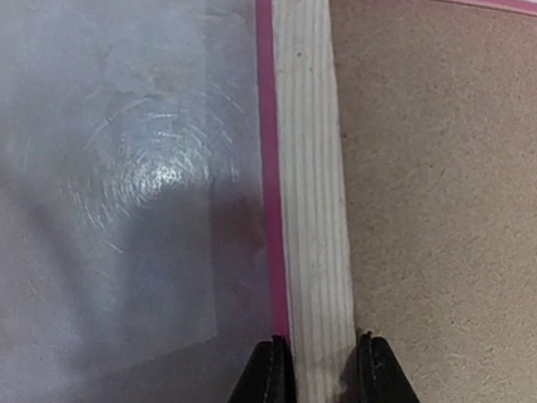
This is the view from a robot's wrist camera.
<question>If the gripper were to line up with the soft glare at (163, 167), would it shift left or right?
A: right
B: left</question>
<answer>B</answer>
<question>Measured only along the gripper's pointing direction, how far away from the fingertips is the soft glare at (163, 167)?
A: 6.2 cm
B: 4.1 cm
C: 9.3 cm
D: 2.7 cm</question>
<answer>D</answer>
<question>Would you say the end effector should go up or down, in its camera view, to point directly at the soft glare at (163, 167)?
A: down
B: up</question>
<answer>B</answer>
